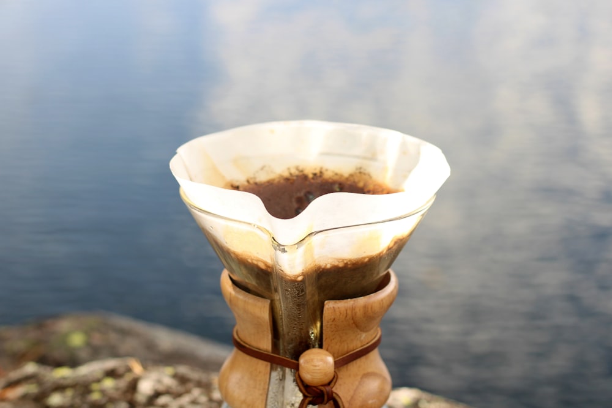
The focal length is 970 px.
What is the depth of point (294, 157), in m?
0.553
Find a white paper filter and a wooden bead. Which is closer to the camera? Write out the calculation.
White paper filter: at (309, 152), depth ≈ 55.3 cm
Wooden bead: at (316, 367), depth ≈ 47.5 cm
Compare the depths: 47.5 < 55.3
Closer: wooden bead
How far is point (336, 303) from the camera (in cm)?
48.5
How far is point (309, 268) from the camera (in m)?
0.467
